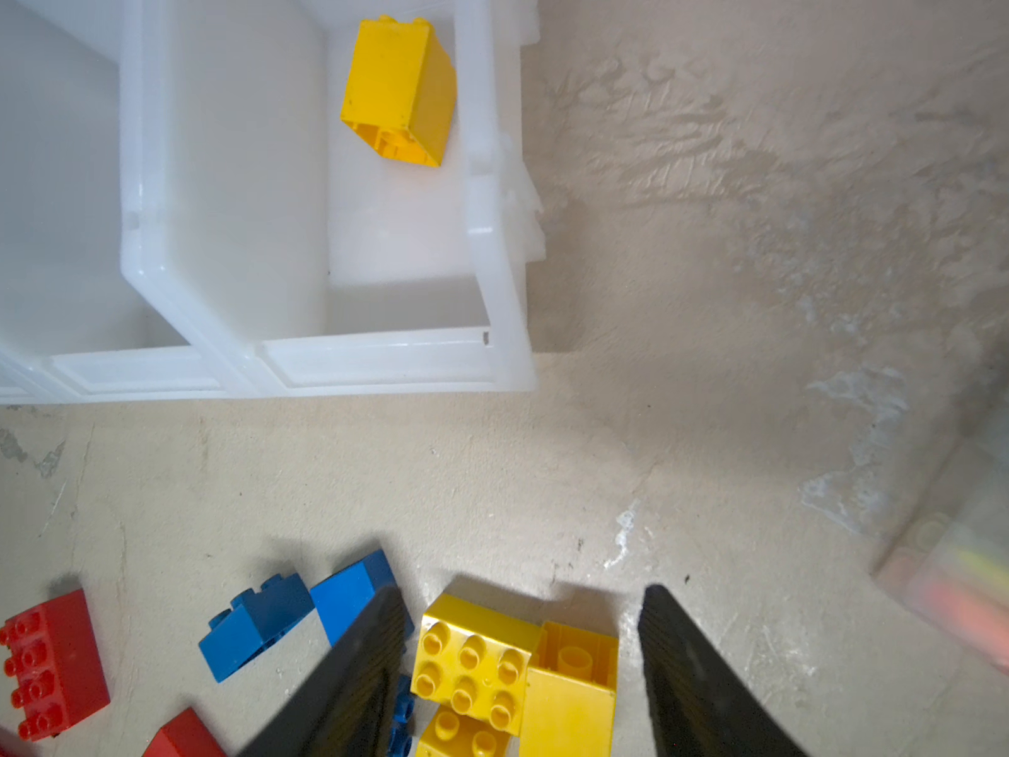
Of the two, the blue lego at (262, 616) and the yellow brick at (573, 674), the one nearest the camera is the yellow brick.
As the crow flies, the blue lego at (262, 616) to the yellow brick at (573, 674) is 14 cm.
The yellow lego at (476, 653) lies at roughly 17 cm from the camera.
